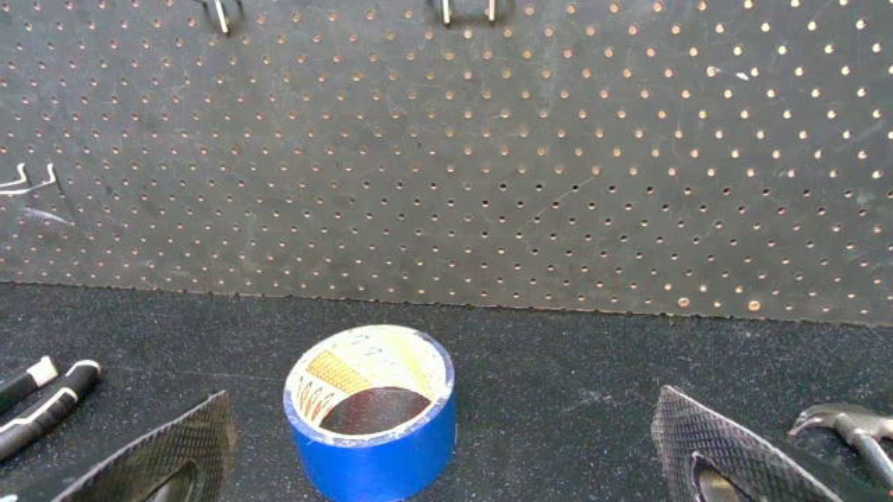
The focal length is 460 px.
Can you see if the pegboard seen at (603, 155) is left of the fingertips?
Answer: No
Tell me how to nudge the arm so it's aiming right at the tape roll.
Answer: Left: 5.1 cm; down: 15.0 cm
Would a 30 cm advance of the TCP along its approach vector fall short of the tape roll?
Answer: No
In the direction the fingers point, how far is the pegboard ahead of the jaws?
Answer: 23.8 cm
